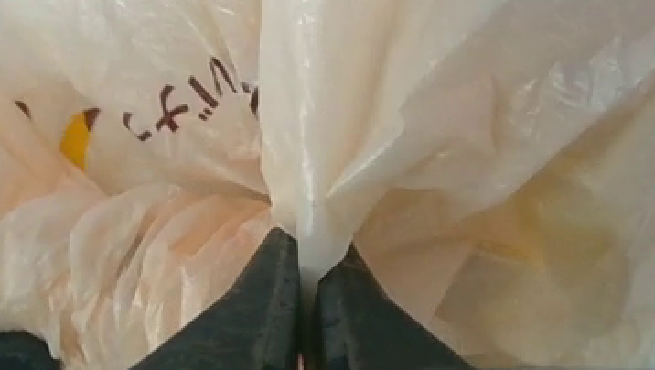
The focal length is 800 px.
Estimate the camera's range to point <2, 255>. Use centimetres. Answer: Around 16.9 centimetres
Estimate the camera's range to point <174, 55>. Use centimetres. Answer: Around 16.8 centimetres
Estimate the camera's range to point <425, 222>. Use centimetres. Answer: Around 14.1 centimetres
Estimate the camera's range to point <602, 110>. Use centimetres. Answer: Around 13.2 centimetres
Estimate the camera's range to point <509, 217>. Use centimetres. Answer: Around 15.0 centimetres
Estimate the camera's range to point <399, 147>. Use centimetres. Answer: Around 12.2 centimetres
